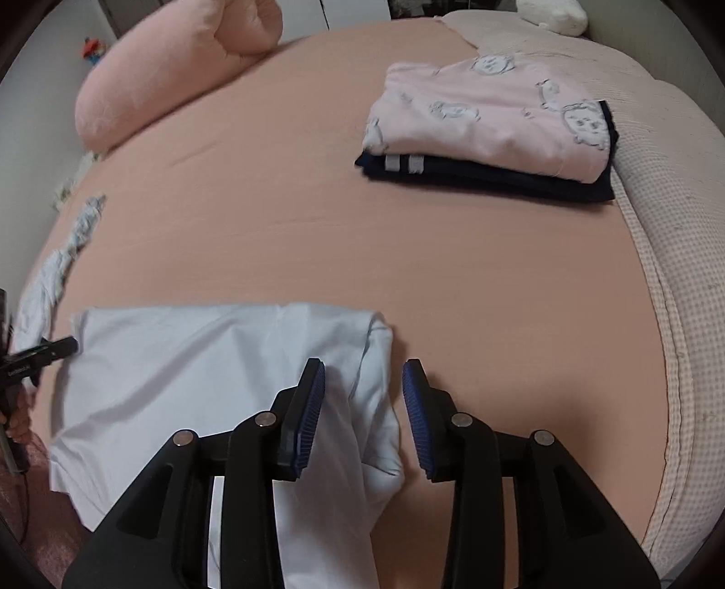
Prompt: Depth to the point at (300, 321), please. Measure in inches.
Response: Looking through the camera, the point at (300, 321) is about 5.2 inches away.

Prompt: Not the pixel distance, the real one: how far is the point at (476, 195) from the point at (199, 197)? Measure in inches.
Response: The point at (476, 195) and the point at (199, 197) are 10.8 inches apart.

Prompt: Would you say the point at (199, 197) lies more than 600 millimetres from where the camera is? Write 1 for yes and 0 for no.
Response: 0

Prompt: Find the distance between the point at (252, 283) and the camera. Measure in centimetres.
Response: The distance between the lens and the point at (252, 283) is 18.5 centimetres.

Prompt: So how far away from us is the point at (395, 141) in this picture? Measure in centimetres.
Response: Looking through the camera, the point at (395, 141) is about 17.7 centimetres away.

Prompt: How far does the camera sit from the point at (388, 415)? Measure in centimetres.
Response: The point at (388, 415) appears at a camera distance of 12.4 centimetres.

